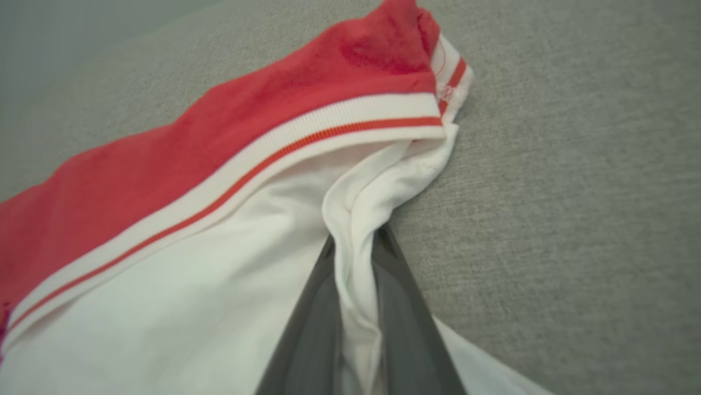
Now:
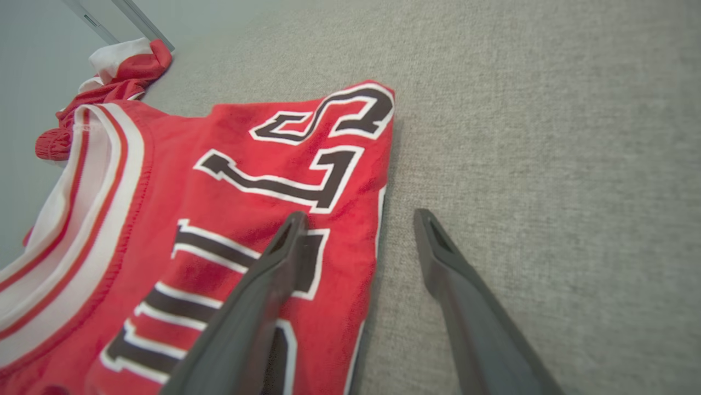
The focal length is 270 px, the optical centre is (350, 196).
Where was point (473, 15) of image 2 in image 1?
[190, 74]
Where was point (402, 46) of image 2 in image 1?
[138, 106]
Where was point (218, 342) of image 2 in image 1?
on the gripper
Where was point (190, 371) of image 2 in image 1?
on the gripper
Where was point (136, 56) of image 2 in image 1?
out of view
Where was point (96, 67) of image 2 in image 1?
out of view
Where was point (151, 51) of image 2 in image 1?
out of view
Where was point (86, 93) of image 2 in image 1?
out of view
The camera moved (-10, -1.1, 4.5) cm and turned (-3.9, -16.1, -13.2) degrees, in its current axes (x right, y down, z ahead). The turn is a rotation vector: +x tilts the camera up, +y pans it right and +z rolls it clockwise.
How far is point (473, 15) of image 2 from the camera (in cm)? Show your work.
Same point in image 1: (190, 74)
Lens distortion: small
With the camera's turn undone = (190, 74) rotated by (3.9, 16.1, 13.2) degrees = (306, 42)
Disparity in x = 306 - 473 = -167 px
Pixels from centre = 306 - 350 = -44 px
Depth = (focal length * move right - pixels from centre * move ahead) / disparity = (270 * (-10) - (-44) * 4.5) / (-167) = (-2700 - (-198)) / (-167) = -2502 / (-167) = 15.0 cm
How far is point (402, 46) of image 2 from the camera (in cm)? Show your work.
Same point in image 1: (138, 106)
Lens distortion: small
With the camera's turn undone = (138, 106) rotated by (3.9, 16.1, 13.2) degrees = (260, 67)
Disparity in x = 260 - 402 = -142 px
Pixels from centre = 260 - 350 = -90 px
Depth = (focal length * move right - pixels from centre * move ahead) / disparity = (270 * (-10) - (-90) * 4.5) / (-142) = (-2700 - (-405)) / (-142) = -2295 / (-142) = 16.2 cm
